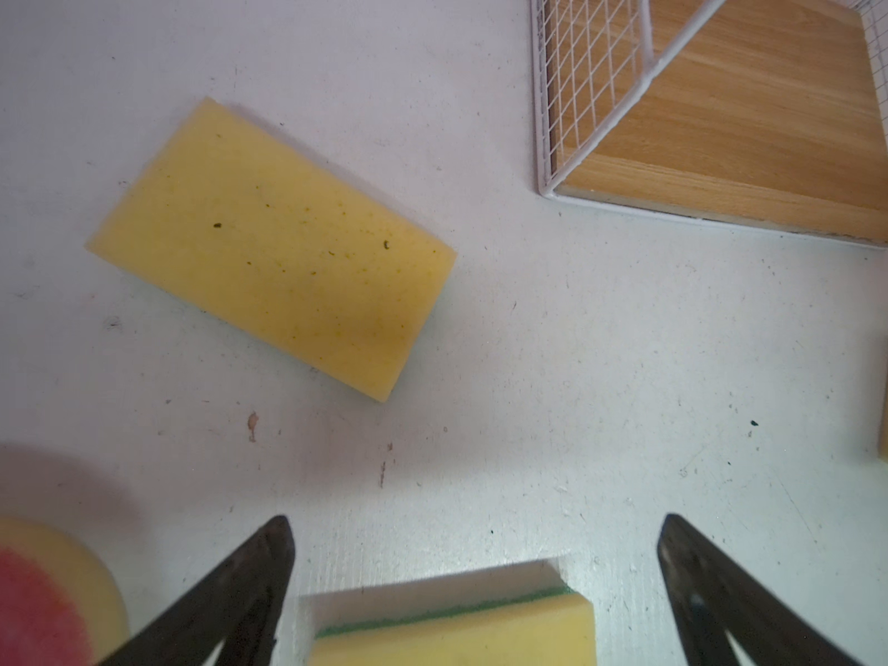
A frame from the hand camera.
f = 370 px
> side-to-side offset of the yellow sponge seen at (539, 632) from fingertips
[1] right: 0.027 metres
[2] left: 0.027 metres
[1]
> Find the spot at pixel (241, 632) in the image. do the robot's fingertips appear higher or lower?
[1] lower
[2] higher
[2]
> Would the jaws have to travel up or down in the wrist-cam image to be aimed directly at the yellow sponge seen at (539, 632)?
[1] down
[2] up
[1]
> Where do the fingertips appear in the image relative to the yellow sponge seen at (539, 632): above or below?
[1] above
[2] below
[1]
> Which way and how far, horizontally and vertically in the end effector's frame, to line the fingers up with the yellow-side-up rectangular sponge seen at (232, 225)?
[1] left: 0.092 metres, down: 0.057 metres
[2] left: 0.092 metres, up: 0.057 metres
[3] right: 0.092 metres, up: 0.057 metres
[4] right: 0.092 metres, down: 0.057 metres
[2]
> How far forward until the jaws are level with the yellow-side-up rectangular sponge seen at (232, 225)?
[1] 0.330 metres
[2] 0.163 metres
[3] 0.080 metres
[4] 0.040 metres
[3]
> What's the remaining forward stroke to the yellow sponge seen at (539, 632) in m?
0.020 metres
